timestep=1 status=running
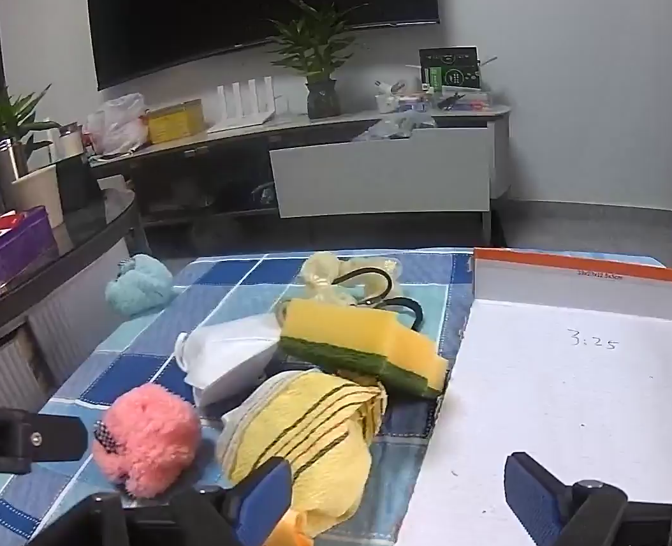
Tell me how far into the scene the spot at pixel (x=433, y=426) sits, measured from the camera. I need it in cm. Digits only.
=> 28
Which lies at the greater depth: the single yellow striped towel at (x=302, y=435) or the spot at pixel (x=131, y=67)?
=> spot at pixel (x=131, y=67)
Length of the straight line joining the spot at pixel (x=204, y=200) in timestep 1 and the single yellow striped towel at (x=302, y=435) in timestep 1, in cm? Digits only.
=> 155
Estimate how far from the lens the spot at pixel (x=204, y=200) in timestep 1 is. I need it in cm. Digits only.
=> 165
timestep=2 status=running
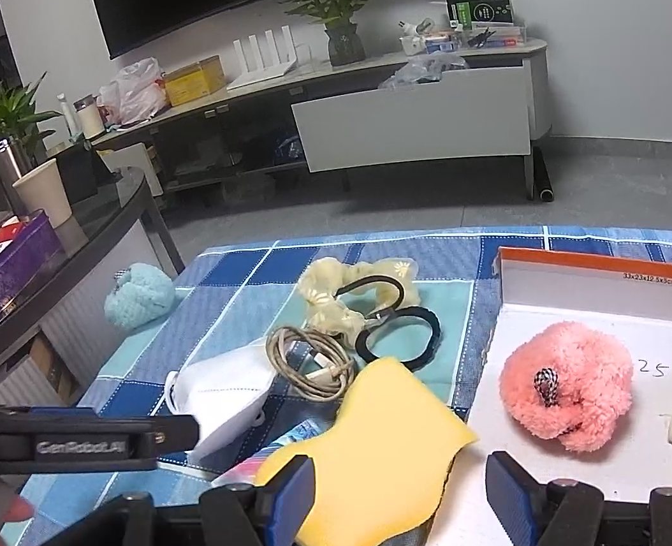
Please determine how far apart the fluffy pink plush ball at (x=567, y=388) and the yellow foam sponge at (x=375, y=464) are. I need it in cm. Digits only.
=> 10
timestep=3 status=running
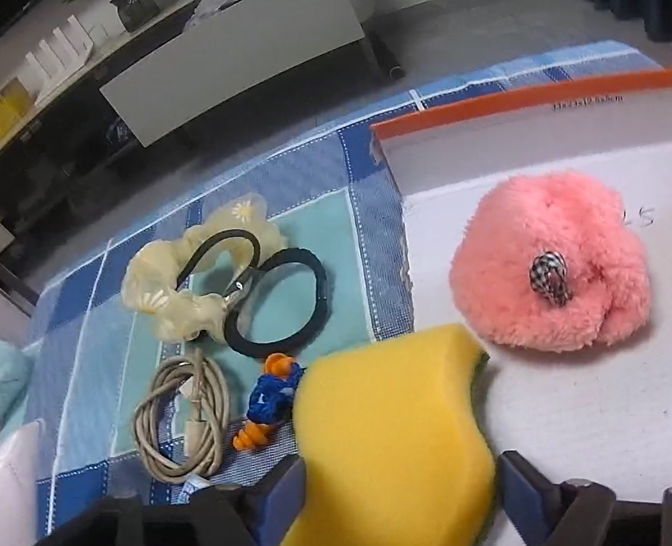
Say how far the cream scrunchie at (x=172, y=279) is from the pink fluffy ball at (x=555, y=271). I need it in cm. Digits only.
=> 19
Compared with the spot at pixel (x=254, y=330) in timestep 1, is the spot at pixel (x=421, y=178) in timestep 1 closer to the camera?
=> No
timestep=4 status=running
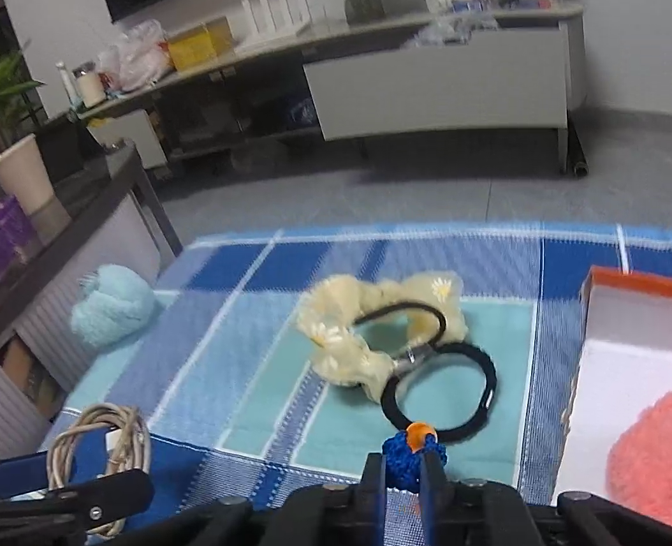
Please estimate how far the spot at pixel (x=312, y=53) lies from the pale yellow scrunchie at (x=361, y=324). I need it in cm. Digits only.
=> 112
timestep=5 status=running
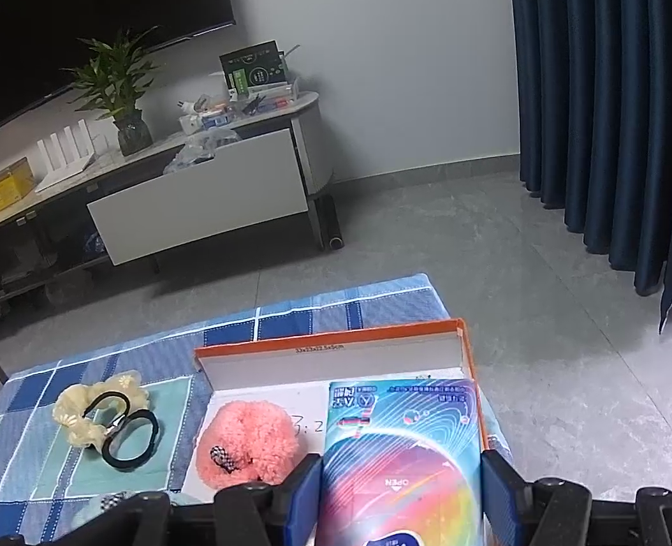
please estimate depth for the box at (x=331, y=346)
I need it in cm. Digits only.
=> 37
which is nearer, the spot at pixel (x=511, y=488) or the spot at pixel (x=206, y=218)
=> spot at pixel (x=511, y=488)
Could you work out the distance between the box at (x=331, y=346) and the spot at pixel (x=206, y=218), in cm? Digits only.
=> 97
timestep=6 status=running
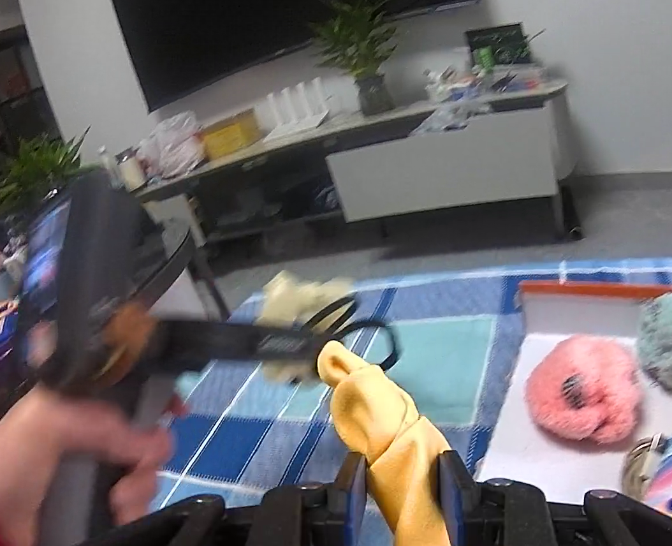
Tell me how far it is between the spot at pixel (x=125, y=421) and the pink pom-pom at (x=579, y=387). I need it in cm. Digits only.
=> 24
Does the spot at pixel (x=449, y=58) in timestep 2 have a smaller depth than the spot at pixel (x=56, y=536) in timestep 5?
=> No
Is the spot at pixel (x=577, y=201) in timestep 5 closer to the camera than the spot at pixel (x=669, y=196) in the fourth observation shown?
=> No
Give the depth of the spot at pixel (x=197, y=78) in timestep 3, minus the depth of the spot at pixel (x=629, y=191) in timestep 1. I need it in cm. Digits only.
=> -51
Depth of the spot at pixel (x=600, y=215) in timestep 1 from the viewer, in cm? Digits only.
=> 159
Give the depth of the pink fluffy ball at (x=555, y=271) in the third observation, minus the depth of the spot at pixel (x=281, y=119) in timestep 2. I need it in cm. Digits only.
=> -131
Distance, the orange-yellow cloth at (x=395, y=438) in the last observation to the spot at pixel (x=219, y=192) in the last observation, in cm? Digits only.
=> 167
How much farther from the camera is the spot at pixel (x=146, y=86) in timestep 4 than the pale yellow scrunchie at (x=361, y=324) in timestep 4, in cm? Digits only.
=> 116
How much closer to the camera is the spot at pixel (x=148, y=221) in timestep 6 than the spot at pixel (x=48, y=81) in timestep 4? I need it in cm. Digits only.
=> 95
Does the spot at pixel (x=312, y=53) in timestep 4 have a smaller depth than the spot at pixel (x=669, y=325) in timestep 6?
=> No
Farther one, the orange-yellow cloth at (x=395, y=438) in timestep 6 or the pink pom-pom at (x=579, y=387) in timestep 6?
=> pink pom-pom
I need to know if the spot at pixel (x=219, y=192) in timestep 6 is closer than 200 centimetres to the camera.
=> Yes
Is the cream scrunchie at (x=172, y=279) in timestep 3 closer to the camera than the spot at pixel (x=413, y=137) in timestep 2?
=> Yes
